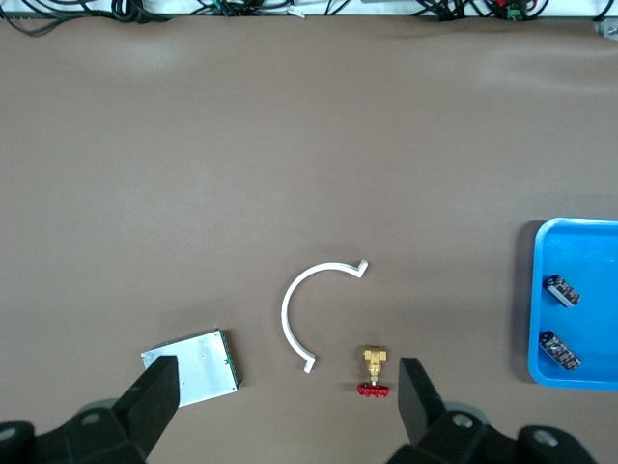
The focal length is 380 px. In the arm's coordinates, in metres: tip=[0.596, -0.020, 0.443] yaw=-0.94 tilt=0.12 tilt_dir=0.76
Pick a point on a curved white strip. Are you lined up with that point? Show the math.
Curved white strip: at (329, 266)
Going straight down, the gripper lands at: (311, 282)
Error right in the image ≈ 0.032 m
Error up in the image ≈ 0.026 m
Image right, in the arm's axes = (cos(yaw), sin(yaw)) = (cos(-0.94), sin(-0.94)) = (0.590, -0.808)
Image up, in the arm's axes = (-sin(yaw), cos(yaw)) = (0.808, 0.590)
Move = error right * image right + error up * image up = 0.032 * (0.590, -0.808) + 0.026 * (0.808, 0.590) = (0.040, -0.011) m
New position = tip + move = (0.596, -0.020) + (0.040, -0.011) = (0.636, -0.031) m
Distance to move = sqrt(0.040^2 + (-0.011)^2) = 0.041 m
Lined up (within 0.02 m)? 0.041 >= 0.02, so no
